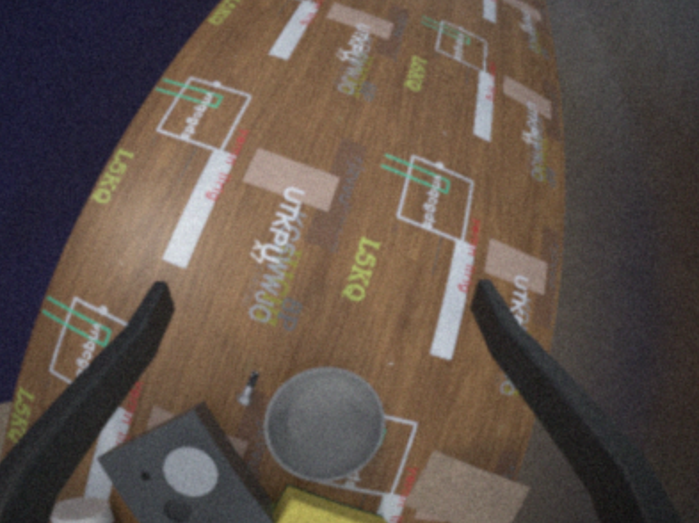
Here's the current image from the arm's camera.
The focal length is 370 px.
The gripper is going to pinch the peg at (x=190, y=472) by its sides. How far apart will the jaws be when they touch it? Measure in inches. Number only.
1.6

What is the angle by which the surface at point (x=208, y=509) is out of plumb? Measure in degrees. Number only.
90

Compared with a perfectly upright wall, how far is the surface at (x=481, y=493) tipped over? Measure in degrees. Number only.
77

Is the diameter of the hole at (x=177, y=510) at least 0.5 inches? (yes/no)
yes

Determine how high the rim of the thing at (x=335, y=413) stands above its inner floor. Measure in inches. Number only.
1.0

